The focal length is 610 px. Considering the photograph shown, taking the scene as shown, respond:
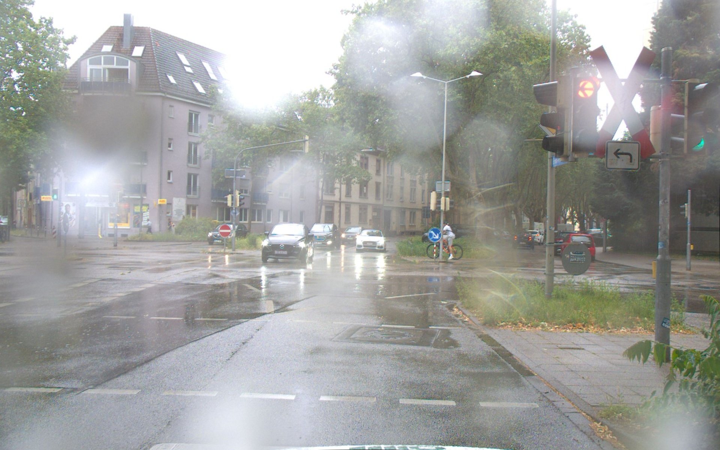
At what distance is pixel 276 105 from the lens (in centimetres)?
5516

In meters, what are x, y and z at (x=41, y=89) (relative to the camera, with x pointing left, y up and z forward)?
(20.18, 7.78, 37.59)

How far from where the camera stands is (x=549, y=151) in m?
7.27

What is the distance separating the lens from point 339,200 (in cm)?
7681

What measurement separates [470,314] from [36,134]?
133 ft

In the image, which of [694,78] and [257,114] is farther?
[257,114]

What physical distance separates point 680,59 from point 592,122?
3.72ft

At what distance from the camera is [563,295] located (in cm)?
1141

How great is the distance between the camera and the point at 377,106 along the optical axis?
33965 millimetres

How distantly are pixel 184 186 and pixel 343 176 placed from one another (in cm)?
1675

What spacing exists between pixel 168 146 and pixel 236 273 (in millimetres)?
27439

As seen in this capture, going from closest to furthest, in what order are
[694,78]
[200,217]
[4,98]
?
[694,78] → [4,98] → [200,217]

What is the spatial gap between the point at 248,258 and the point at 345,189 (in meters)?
48.8

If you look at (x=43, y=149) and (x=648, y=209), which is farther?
(x=648, y=209)

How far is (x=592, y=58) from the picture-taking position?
7.02m

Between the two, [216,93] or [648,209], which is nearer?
[648,209]

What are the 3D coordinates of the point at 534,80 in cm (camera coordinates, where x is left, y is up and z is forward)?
(-202, 162, 726)

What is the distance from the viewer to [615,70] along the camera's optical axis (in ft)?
23.0

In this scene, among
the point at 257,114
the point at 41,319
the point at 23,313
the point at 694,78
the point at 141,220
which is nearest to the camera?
the point at 694,78

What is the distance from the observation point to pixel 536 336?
8418mm

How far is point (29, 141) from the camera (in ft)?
111

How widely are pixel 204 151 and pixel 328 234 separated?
23887mm

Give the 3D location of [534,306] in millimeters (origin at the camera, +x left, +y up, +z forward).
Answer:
(-2772, -1323, 9930)
